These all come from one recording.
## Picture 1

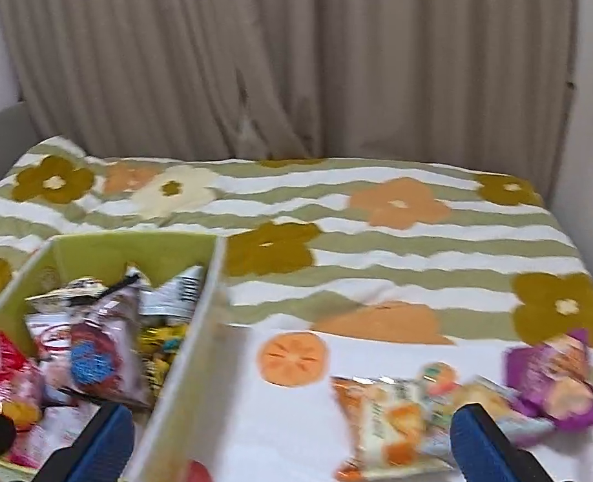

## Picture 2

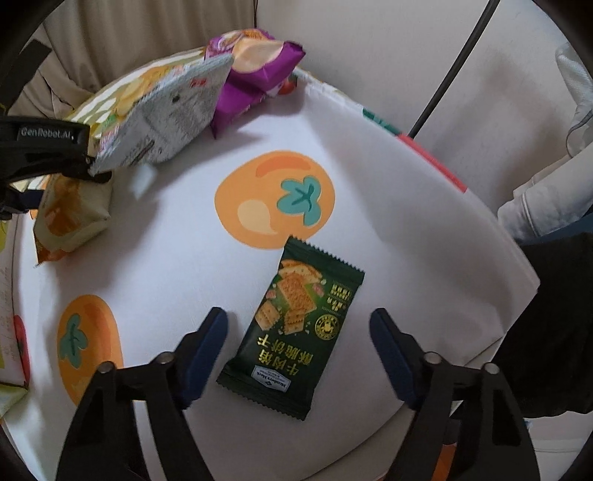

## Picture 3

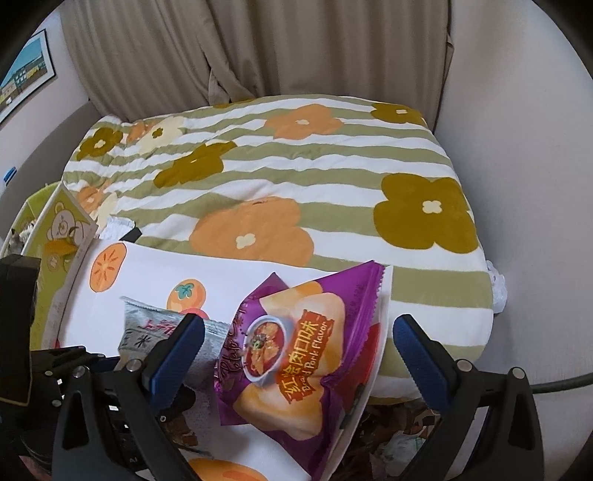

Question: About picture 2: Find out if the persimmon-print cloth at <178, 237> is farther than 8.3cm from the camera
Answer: Yes.

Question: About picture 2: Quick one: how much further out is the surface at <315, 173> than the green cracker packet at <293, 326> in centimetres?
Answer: 4.8

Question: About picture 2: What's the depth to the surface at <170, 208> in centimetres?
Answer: 14.7

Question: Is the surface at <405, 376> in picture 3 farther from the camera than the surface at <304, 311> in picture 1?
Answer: No.

